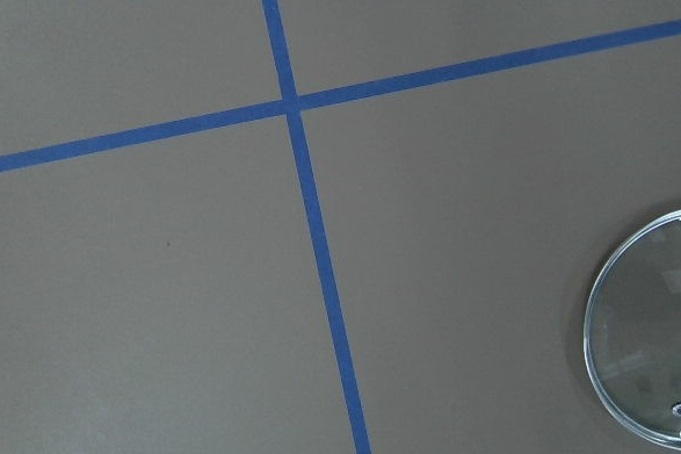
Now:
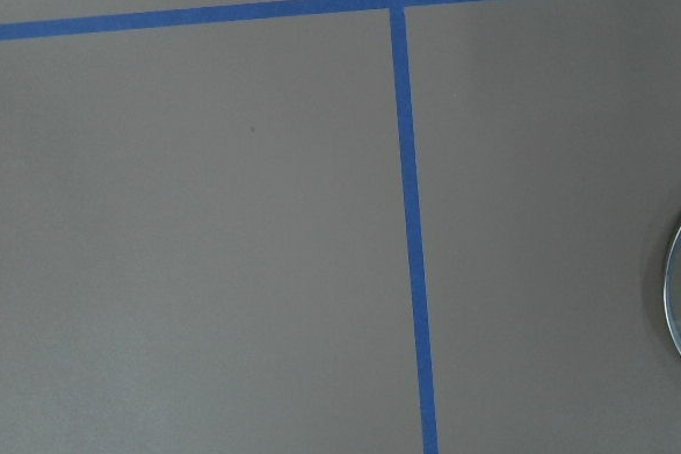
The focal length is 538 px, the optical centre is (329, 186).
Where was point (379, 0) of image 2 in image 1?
[275, 108]
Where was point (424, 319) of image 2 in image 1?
[358, 404]
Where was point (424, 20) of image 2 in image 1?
[320, 120]
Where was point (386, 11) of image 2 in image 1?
[283, 116]
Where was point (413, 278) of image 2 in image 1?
[342, 366]
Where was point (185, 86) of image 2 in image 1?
[98, 211]
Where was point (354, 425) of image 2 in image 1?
out of view
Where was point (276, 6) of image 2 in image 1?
[177, 125]
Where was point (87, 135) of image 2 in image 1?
[10, 269]
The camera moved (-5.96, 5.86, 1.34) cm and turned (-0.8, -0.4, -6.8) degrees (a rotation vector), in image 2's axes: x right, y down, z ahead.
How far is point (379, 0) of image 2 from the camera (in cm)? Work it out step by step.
Same point in image 1: (275, 108)
Lens distortion: small
With the camera's turn undone = (275, 108) rotated by (0.8, 0.4, 6.8) degrees = (289, 95)
Disparity in y = 95 − 0 = 95 px
Pixels from centre = 95 − 186 = -91 px
Depth = (focal length × move down − pixels from centre × move ahead) / disparity = (538 × 5.86 − (-91) × 1.34) / 95 = (3152.68 − (-121.94)) / 95 = 3274.62 / 95 = 34.5 cm
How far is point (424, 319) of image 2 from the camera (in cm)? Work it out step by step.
Same point in image 1: (358, 404)
Lens distortion: small
With the camera's turn undone = (358, 404) rotated by (0.8, 0.4, 6.8) degrees = (336, 397)
Disparity in x = 336 − 424 = -88 px
Pixels from centre = 336 − 329 = 7 px
Depth = (focal length × move right − pixels from centre × move ahead) / disparity = (538 × (-5.96) − 7 × 1.34) / (-88) = (-3206.48 − 9.38) / (-88) = -3215.86 / (-88) = 36.5 cm
